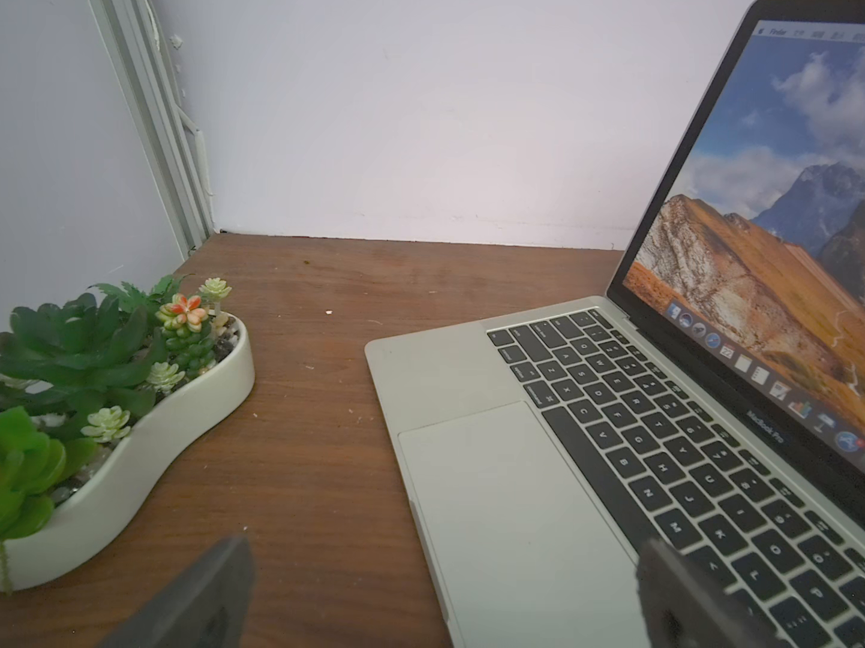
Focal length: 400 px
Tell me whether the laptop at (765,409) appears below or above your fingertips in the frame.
above
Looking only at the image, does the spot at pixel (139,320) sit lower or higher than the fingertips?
higher
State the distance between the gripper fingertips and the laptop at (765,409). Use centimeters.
27 centimeters
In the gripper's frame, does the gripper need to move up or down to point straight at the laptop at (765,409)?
down
